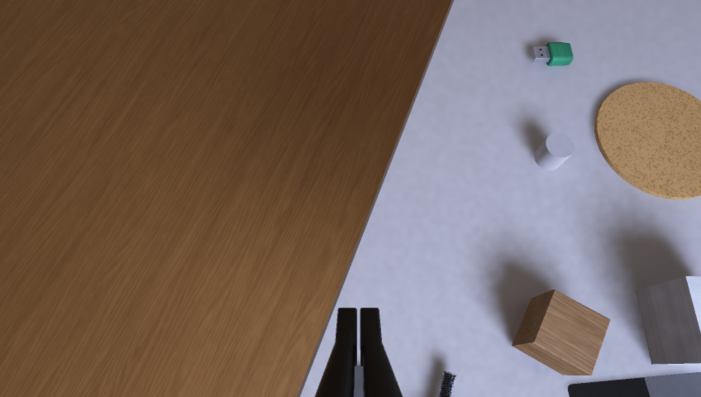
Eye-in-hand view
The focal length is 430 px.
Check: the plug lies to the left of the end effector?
no
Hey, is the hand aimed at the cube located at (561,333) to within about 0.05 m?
no
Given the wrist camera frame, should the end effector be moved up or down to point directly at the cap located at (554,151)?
up
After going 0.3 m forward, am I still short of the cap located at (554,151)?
no
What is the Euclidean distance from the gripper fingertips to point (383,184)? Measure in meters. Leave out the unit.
0.16
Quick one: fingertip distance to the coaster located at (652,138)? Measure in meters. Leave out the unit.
0.29
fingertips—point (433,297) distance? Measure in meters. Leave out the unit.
0.13
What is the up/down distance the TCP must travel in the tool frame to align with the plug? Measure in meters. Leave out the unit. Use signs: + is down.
-0.10
